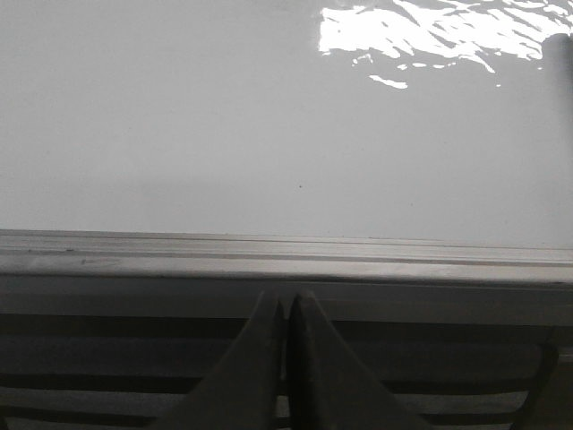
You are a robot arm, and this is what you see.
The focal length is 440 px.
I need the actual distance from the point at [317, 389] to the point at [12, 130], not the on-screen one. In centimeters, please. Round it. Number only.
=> 19
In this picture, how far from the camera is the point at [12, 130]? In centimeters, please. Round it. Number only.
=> 20
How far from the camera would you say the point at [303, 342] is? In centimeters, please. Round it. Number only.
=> 9
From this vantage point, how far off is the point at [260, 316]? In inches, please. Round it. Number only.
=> 4
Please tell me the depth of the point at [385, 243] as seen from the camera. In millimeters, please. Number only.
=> 204
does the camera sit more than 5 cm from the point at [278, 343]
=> yes
